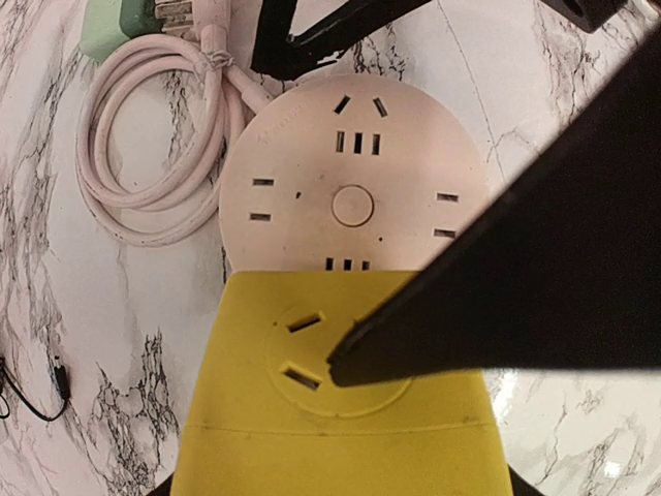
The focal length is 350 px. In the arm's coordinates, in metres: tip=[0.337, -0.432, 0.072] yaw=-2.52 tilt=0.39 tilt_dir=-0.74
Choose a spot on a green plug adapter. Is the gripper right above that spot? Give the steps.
Green plug adapter: pixel (114, 21)
Going straight down, the gripper lands at: (351, 364)
Gap right in the picture ≈ -0.115 m
Gap up in the picture ≈ 0.173 m
Picture right, in the arm's axes = (cos(yaw), sin(yaw)) = (cos(-2.52), sin(-2.52)) = (-0.813, -0.582)
Picture up, in the arm's axes = (-sin(yaw), cos(yaw)) = (0.582, -0.813)
Move = gap right × picture right + gap up × picture up = -0.115 × (-0.813, -0.582) + 0.173 × (0.582, -0.813) = (0.194, -0.074) m
New position = tip + move = (0.337, -0.432) + (0.194, -0.074) = (0.531, -0.506) m
Distance to move = √(0.194² + (-0.074)²) = 0.208 m
Lined up (within 0.02 m)? 0.208 ≥ 0.02, so no
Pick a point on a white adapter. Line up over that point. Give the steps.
White adapter: pixel (354, 175)
Going straight down, the gripper lands at: (351, 364)
Gap right in the picture ≈ 0.004 m
Gap up in the picture ≈ 0.080 m
Picture right, in the arm's axes = (cos(yaw), sin(yaw)) = (cos(-2.52), sin(-2.52)) = (-0.813, -0.582)
Picture up, in the arm's axes = (-sin(yaw), cos(yaw)) = (0.582, -0.813)
Move = gap right × picture right + gap up × picture up = 0.004 × (-0.813, -0.582) + 0.080 × (0.582, -0.813) = (0.043, -0.067) m
New position = tip + move = (0.337, -0.432) + (0.043, -0.067) = (0.380, -0.499) m
Distance to move = √(0.043² + (-0.067)²) = 0.080 m
Lined up before the move (within 0.02 m)? 0.080 ≥ 0.02, so no
